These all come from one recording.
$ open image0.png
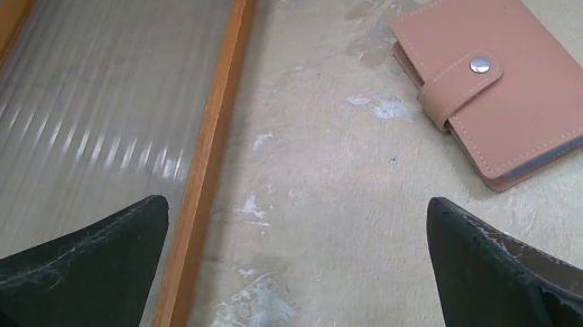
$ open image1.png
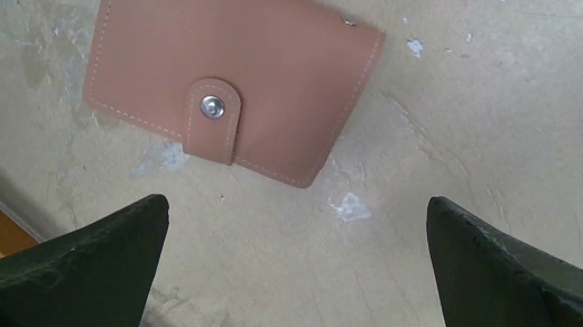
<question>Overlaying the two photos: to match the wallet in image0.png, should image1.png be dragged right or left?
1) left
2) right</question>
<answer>2) right</answer>
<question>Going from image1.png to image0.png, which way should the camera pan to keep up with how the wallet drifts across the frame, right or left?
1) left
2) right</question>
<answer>2) right</answer>
